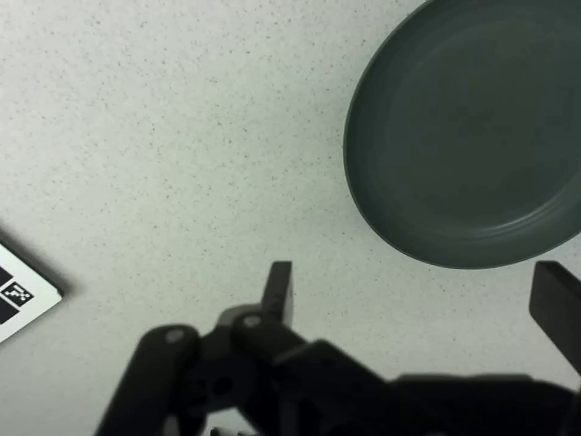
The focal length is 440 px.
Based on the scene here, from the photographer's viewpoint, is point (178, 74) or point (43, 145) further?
point (43, 145)

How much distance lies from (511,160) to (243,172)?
0.241 meters

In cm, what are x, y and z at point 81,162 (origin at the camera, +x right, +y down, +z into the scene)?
(-18.4, -4.9, 41.0)

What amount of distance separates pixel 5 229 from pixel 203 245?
0.187 metres

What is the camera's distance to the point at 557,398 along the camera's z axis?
0.282 feet

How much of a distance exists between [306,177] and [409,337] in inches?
9.32

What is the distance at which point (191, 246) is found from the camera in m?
0.452

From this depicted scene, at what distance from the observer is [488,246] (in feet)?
1.384

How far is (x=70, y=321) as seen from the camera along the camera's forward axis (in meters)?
0.509

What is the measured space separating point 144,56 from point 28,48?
0.290 feet

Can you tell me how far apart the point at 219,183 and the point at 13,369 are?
0.363 meters

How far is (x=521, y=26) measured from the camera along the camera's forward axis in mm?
330

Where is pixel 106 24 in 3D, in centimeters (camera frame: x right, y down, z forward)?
(-13.9, -14.7, 35.1)

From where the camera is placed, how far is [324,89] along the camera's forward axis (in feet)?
1.200

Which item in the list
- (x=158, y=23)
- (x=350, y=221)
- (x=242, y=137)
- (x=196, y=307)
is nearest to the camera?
(x=158, y=23)

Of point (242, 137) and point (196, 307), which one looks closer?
point (242, 137)

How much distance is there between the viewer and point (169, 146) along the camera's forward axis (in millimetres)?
398

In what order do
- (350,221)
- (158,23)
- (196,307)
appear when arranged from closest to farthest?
(158,23) → (350,221) → (196,307)

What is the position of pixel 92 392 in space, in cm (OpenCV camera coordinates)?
(-24.2, 21.5, 56.8)

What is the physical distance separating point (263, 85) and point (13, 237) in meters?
0.291

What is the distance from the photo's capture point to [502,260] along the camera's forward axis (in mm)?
417

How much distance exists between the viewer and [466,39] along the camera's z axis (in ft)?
1.105

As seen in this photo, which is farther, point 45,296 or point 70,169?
point 45,296
